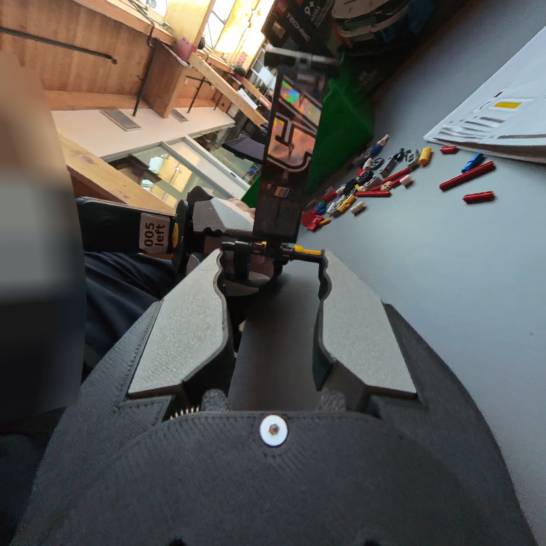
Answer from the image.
What distance is the green bin at x=339, y=136 from the camera at, in millimeters? A rough figure will do.
=> 361
Give me the depth of the shiny sticker at x=289, y=165. (in millimeters) A rough figure will do.
=> 116
Determine whether the surface at x=161, y=181 is positioned farther from the camera than the surface at x=403, y=275. Reply YES or NO.
=> YES
what is distance of the surface at x=395, y=187 to the camera
(in millimeters) A rough figure will do.
=> 229
How far is the surface at x=516, y=64 from me, looking through this camera, in millimeters? A rough figure will do.
=> 183
What is the distance between the camera and the surface at x=356, y=299, in millimeters? A rough figure will do.
=> 94
Which is more close to camera, the surface at x=296, y=118 or the surface at x=139, y=36?
=> surface at x=296, y=118
